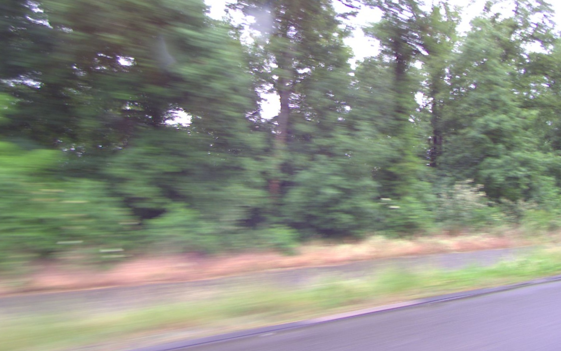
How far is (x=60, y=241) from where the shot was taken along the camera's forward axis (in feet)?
28.4

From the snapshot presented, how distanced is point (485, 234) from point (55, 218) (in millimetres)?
14602

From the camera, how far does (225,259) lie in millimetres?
9593

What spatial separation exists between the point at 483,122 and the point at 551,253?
1227 cm

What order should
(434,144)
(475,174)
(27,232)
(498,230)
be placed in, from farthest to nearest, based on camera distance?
(434,144) > (475,174) > (498,230) > (27,232)

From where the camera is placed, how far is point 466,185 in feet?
71.3

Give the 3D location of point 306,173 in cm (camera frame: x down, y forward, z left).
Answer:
(-6, 1325, -89)

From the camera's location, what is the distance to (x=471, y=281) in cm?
731

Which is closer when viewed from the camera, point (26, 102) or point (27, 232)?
point (27, 232)

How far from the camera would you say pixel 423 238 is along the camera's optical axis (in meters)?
12.9

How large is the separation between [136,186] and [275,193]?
870cm

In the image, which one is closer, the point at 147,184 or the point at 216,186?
the point at 147,184

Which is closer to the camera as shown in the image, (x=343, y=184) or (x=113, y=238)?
(x=113, y=238)

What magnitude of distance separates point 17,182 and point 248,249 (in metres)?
6.43

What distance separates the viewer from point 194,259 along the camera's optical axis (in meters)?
9.40

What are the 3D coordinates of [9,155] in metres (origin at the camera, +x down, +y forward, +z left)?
(-0.51, 10.38, 7.19)

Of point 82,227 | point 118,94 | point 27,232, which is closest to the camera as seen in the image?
point 27,232

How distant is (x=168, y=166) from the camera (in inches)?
425

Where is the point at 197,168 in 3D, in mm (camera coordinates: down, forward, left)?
(-251, 13950, 2987)

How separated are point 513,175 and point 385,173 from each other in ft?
24.5

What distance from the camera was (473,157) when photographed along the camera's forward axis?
2248cm

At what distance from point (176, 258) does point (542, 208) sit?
62.6ft

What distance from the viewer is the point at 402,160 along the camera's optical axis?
16.6 metres
